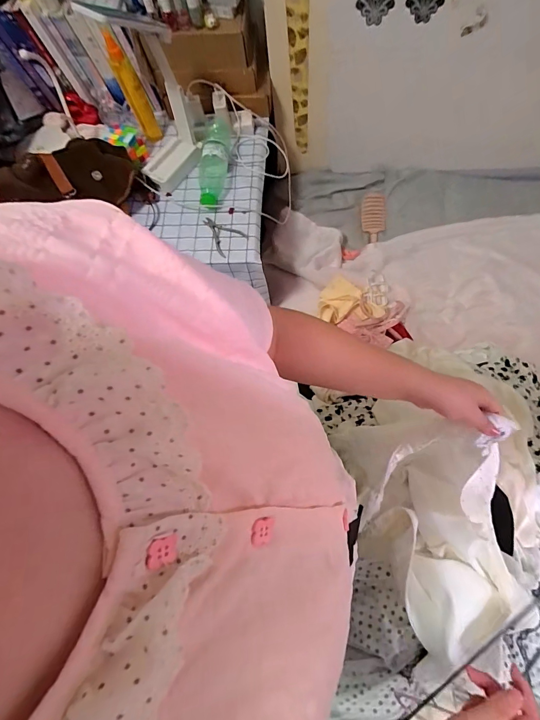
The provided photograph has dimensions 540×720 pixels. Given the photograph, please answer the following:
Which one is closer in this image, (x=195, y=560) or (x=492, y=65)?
(x=195, y=560)

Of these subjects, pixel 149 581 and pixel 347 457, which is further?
pixel 347 457

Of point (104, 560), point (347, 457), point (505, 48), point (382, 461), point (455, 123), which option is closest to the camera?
point (104, 560)

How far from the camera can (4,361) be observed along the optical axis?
0.169 meters

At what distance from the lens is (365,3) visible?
72.5 centimetres

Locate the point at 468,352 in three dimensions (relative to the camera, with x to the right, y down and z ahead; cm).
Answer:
(52.8, -2.0, 88.7)

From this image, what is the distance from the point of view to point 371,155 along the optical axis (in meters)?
1.077

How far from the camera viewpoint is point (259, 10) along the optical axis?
0.888 m

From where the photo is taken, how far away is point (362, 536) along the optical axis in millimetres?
597

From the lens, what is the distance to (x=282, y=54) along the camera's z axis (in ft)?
3.438

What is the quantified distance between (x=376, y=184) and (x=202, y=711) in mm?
1152

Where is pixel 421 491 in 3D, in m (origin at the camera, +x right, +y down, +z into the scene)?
(0.261, 0.224, 0.585)

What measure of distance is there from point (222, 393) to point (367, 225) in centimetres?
96.4

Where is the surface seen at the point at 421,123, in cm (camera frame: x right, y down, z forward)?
(43.6, -67.1, 96.2)

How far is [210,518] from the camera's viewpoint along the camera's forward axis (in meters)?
0.204

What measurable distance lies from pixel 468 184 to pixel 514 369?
0.620m

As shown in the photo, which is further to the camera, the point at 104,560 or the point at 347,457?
the point at 347,457

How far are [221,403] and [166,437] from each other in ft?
0.167

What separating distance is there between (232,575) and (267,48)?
1316 millimetres

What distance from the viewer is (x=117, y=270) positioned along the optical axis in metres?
0.211

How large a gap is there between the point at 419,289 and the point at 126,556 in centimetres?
104.3

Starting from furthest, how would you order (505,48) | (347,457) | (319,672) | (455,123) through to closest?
(455,123), (505,48), (347,457), (319,672)

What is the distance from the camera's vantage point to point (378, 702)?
0.539m
